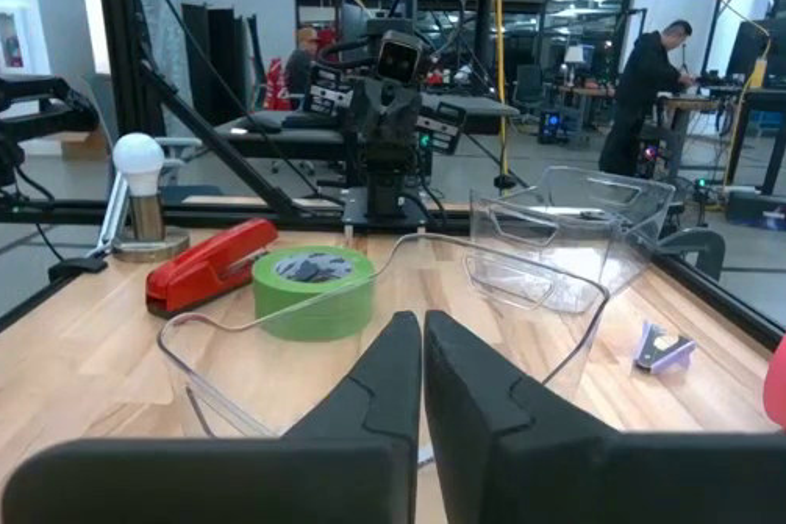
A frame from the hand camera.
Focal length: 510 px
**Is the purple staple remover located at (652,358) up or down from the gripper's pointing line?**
Move the gripper down.

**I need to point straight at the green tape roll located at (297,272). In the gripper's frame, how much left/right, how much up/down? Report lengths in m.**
Shift 0.087 m to the left and 0.146 m down.

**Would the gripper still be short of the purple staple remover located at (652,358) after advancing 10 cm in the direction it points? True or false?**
true

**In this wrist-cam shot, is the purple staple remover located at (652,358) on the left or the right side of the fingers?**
Right, no doubt.

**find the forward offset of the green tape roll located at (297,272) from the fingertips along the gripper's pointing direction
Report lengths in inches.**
14.4 in from the fingertips.

